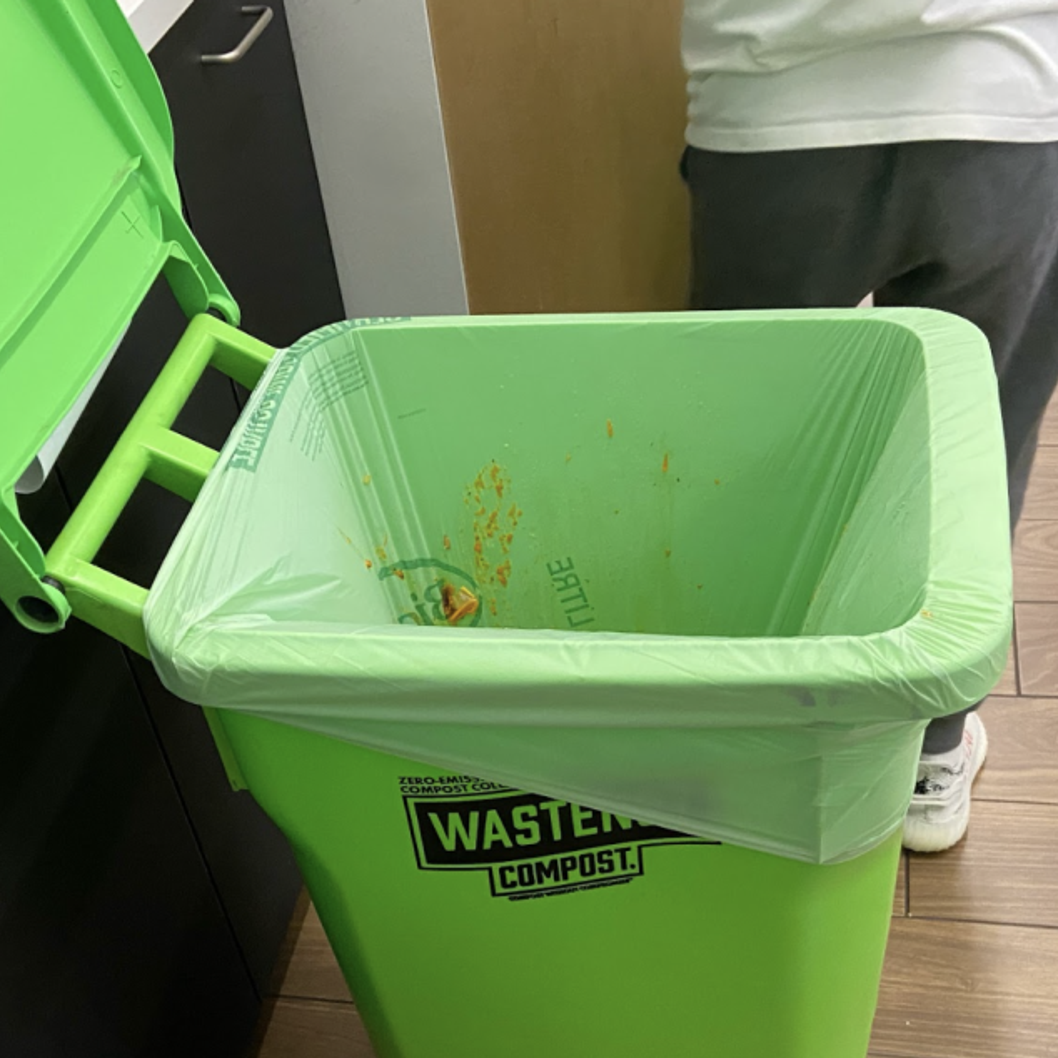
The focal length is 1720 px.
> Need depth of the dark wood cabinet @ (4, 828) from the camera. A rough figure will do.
1.5 m
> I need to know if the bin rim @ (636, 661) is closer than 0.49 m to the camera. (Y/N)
N
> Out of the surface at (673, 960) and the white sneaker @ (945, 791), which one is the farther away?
the white sneaker @ (945, 791)
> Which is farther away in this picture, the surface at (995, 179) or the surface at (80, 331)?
the surface at (995, 179)
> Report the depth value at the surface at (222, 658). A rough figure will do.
1.3 m
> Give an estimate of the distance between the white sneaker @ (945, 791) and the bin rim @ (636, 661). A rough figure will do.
1.1 m
